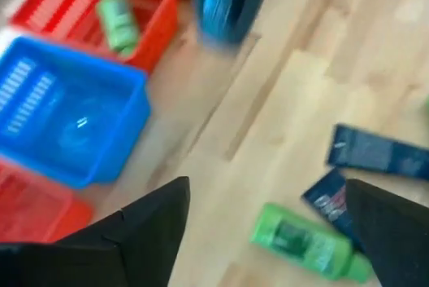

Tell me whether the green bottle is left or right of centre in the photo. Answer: right
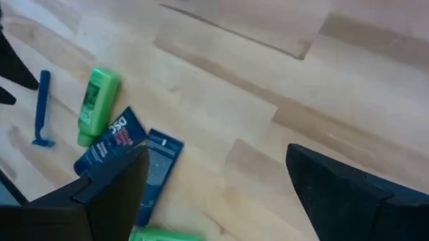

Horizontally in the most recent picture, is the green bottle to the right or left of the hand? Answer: left
